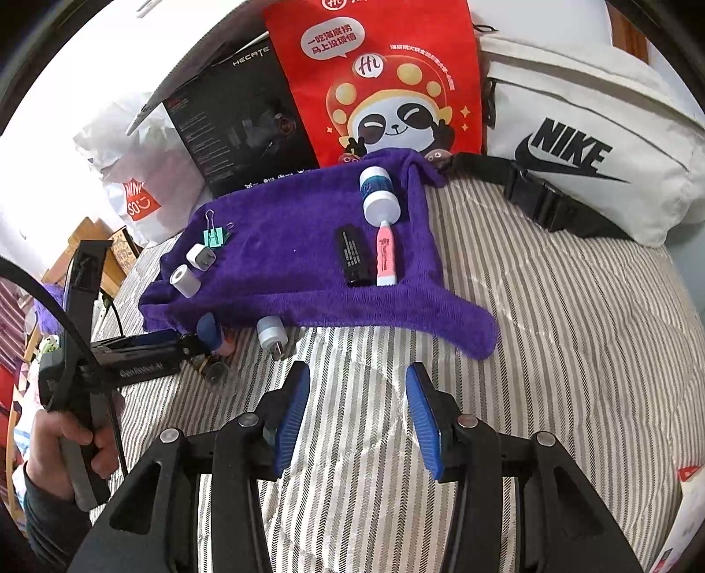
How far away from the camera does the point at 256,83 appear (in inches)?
9.91

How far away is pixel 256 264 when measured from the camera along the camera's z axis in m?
0.285

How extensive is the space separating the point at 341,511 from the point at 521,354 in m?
0.159

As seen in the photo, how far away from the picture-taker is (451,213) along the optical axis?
266 millimetres

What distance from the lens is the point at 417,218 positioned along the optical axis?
222 millimetres

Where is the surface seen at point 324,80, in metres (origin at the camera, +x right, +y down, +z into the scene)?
(-0.039, -0.260, 0.241)

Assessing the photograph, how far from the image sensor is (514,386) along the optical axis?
0.152 m

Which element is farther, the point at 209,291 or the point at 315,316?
the point at 209,291

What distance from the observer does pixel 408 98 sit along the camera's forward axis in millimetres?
247

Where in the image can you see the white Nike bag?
[585,145]

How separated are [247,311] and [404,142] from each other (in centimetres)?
26.9

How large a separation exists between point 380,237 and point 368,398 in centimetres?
14.1

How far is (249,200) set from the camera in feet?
1.150

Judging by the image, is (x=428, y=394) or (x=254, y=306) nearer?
(x=428, y=394)

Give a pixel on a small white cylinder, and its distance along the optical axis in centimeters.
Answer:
(271, 333), 20.1 centimeters

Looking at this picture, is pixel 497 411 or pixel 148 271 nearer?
pixel 497 411

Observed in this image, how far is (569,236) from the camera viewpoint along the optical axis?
0.692 feet

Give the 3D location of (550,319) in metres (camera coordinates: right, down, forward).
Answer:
(0.148, 0.015, 0.170)

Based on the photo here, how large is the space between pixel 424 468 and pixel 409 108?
1.145 feet
